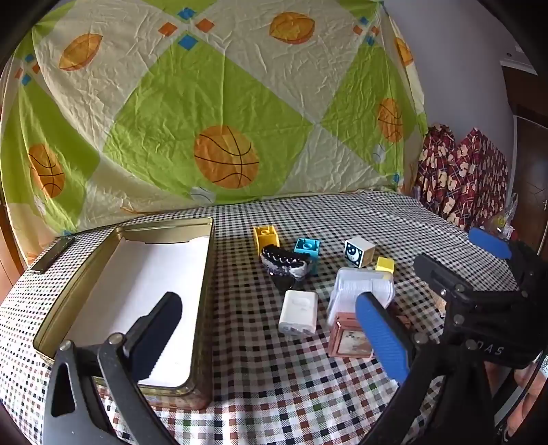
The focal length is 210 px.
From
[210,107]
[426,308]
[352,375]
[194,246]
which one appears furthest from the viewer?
[210,107]

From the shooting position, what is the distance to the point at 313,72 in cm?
42.4

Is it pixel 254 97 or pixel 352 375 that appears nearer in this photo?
pixel 352 375

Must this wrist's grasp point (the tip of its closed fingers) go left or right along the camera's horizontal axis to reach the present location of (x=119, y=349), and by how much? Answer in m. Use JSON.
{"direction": "left", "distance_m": 0.056}

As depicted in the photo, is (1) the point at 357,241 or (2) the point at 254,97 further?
(2) the point at 254,97

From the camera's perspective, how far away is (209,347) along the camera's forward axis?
170mm

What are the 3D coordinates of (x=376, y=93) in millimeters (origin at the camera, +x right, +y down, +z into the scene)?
(348, -449, 493)

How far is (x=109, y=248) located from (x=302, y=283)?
32.9cm

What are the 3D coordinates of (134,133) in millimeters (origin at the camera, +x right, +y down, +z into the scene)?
(-303, -228, 364)

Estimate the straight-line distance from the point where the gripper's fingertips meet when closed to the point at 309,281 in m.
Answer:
0.16

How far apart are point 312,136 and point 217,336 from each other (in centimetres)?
50.9

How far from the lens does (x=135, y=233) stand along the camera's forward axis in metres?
0.34

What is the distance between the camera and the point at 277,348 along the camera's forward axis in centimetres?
18.4

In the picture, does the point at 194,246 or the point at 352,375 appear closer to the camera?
the point at 352,375

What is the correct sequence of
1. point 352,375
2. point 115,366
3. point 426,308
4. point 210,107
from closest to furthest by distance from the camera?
point 115,366, point 352,375, point 426,308, point 210,107

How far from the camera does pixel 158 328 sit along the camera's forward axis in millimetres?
77

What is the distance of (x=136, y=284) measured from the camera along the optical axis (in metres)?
0.25

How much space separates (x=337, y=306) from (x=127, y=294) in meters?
0.26

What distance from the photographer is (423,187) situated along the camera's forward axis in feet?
2.23

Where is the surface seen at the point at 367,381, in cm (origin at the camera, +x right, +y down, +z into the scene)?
(9.0, 13.4, 13.9)

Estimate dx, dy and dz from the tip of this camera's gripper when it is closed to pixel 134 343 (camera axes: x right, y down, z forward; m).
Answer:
(-0.051, 0.007, -0.071)

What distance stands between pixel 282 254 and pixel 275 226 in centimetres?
17.4

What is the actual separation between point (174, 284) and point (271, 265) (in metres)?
0.14

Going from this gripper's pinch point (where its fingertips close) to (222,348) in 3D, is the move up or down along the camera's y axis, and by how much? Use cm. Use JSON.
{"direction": "down", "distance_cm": 7.8}

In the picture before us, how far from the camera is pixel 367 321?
91 millimetres

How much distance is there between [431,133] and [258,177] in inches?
32.21

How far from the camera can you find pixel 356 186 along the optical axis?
24.13 inches
